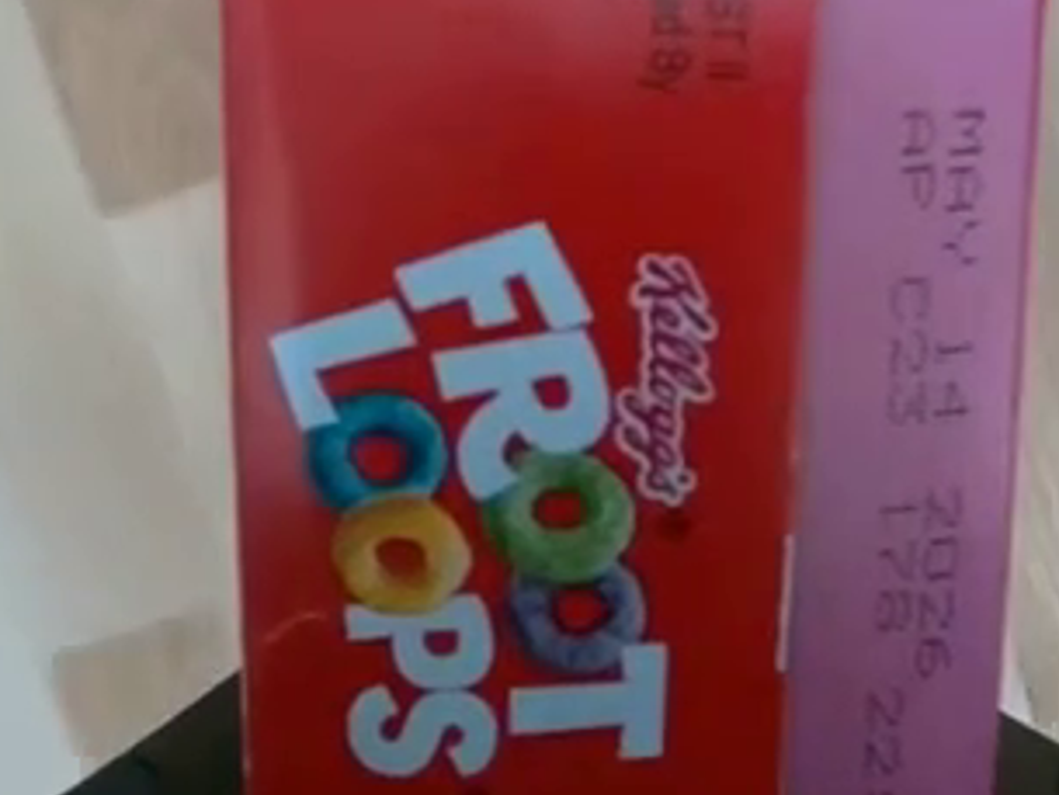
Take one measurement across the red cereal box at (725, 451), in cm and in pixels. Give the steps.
Actual size: about 4.3 cm
Edges: (237, 451), (1008, 451)
Size in the image = 1008 - 237 = 771 px
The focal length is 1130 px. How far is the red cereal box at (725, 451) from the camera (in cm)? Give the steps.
Depth = focal length * actual size / size in the image = 1130 * 4.3 / 771 = 6.3 cm
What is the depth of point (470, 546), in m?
0.063
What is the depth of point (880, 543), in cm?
6.3
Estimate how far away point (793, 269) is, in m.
0.060
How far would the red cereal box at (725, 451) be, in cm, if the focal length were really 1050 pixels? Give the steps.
Depth = focal length * actual size / size in the image = 1050 * 4.3 / 771 = 5.9 cm
